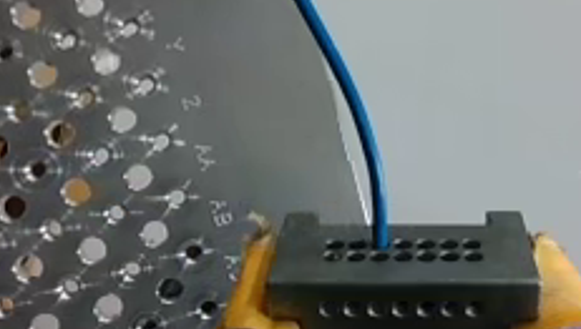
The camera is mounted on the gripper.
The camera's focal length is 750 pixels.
Question: Judging from the image, how far is point (210, 202) from point (18, 197) (meters)? Number only.
Answer: 0.060

Question: Is it more than 0.2 m from the camera to point (519, 16)?
Answer: Yep

Question: I want to know how far point (18, 197) is from the camera. In meters, please. Number only.
Answer: 0.258

Question: What's the distance from my viewpoint to point (210, 202) (meters)? Number only.
Answer: 0.267

